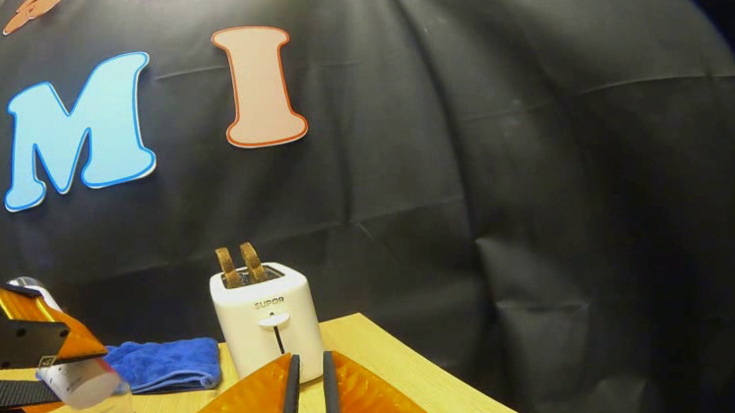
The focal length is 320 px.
In this photo, does the surface at (x=266, y=335) lie less than 0.49 m from the point the shot was taken from?
[1] Yes
[2] No
Answer: 1
From the camera's point of view, is the surface at (x=455, y=331) more than 1 m away?
[1] Yes
[2] No
Answer: 2
Any idea how far the surface at (x=166, y=158) is from the surface at (x=266, y=335)?
[1] 0.374 m
[2] 0.774 m
[3] 0.181 m
[4] 0.087 m
Answer: 1
distance camera the surface at (x=300, y=59)
[1] 0.975 m
[2] 0.372 m
[3] 0.602 m
Answer: 3
Please compute the straight-line distance between the surface at (x=300, y=59) and the surface at (x=379, y=35).
[1] 0.433 m
[2] 0.202 m
Answer: 2
How long would a straight line from the surface at (x=430, y=41) to the surface at (x=452, y=88) be?
[1] 0.070 m
[2] 0.035 m
[3] 0.286 m
[4] 0.142 m
Answer: 4
If you measured from the camera, would the surface at (x=166, y=158) or the surface at (x=430, y=41) be closer?
[1] the surface at (x=166, y=158)
[2] the surface at (x=430, y=41)
Answer: 1
So how far away from us is the surface at (x=379, y=35) in this picture?
[1] 2.674 m
[2] 1.310 m
[3] 0.642 m
[4] 5.458 m
Answer: 3
